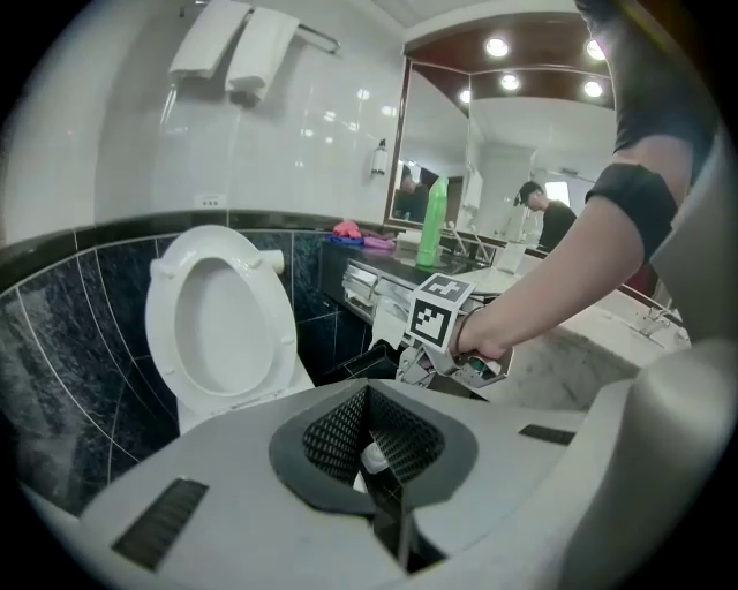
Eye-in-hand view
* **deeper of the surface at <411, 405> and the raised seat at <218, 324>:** raised seat at <218, 324>
